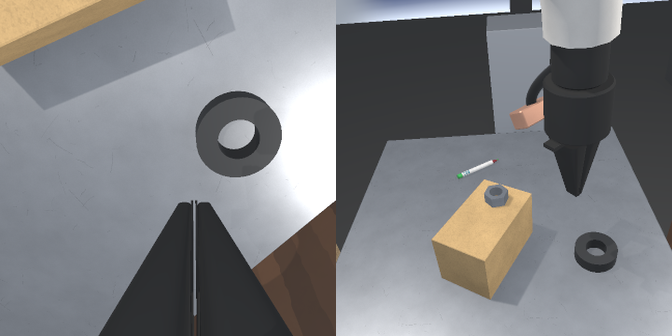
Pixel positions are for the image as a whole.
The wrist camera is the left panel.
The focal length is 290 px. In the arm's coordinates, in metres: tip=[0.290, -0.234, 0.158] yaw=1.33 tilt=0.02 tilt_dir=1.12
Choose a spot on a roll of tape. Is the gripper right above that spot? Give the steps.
Roll of tape: pixel (243, 155)
Going straight down, the gripper lands at: (188, 106)
Gap right in the picture ≈ 0.043 m
Gap up in the picture ≈ -0.036 m
Picture right, in the arm's axes = (cos(yaw), sin(yaw)) = (cos(1.33), sin(1.33)) = (0.238, 0.971)
Picture up, in the arm's axes = (-sin(yaw), cos(yaw)) = (-0.971, 0.238)
Move = gap right * picture right + gap up * picture up = 0.043 * (0.238, 0.971) + (-0.036) * (-0.971, 0.238) = (0.045, 0.033) m
Goal = tip + move = (0.290, -0.234) + (0.045, 0.033) = (0.335, -0.201) m
Distance to move = sqrt(0.045^2 + 0.033^2) = 0.056 m
Lined up (within 0.02 m)? 0.056 >= 0.02, so no
